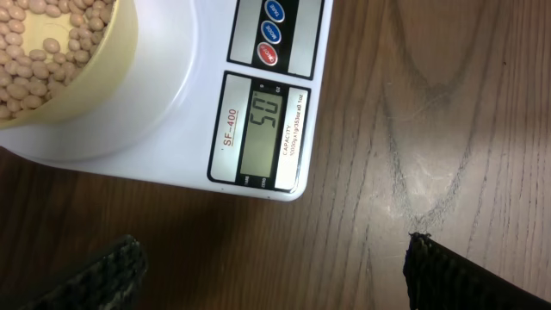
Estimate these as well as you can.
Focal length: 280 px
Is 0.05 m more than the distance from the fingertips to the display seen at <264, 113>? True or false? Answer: False.
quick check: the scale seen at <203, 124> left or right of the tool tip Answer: The lateral correction needed for the scale seen at <203, 124> is to the left.
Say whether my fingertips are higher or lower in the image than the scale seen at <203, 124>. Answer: The fingertips are lower in the image.
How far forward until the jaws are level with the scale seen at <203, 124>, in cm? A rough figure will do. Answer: The remaining forward travel before the fingers are even with the scale seen at <203, 124> is 9 cm.
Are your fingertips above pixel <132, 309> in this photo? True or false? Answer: True.
